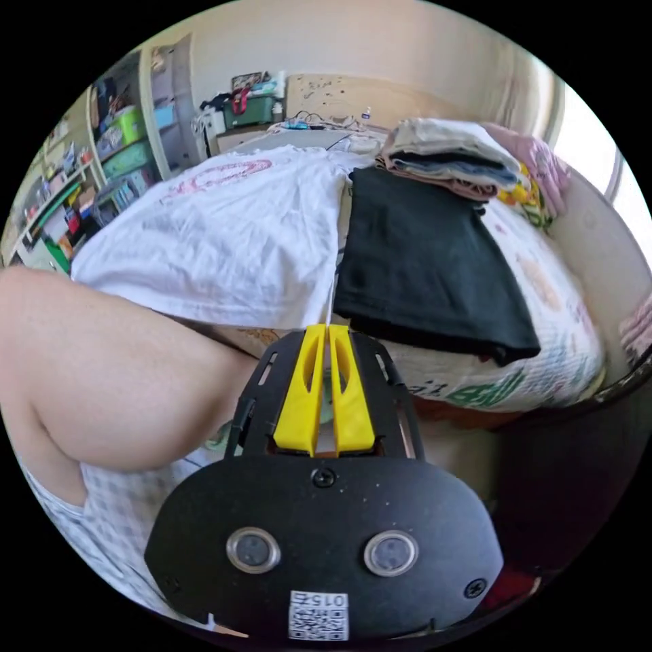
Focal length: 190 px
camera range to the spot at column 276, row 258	0.281 metres.
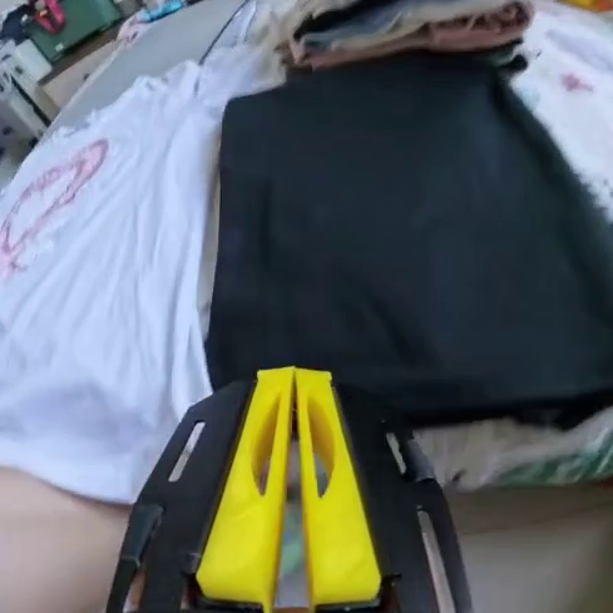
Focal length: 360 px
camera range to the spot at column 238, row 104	0.508 metres.
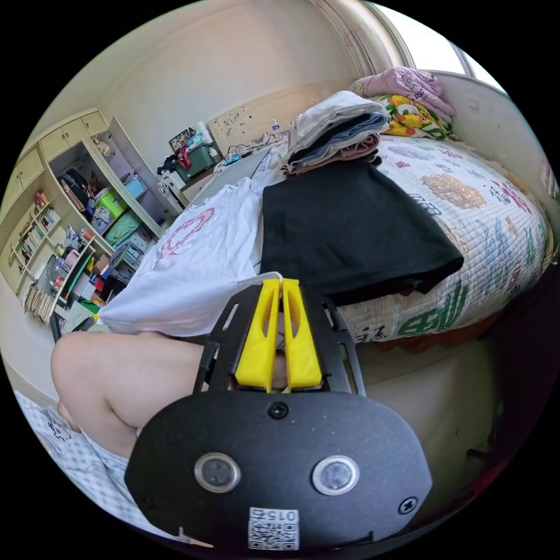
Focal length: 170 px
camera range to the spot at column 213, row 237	0.553 metres.
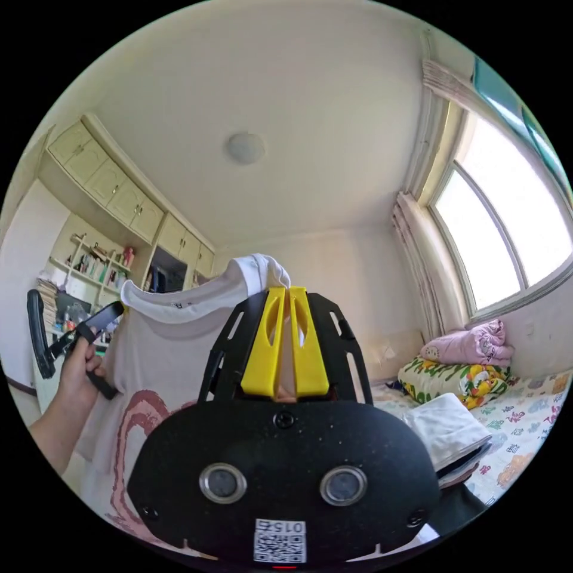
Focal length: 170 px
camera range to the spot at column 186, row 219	3.291 metres.
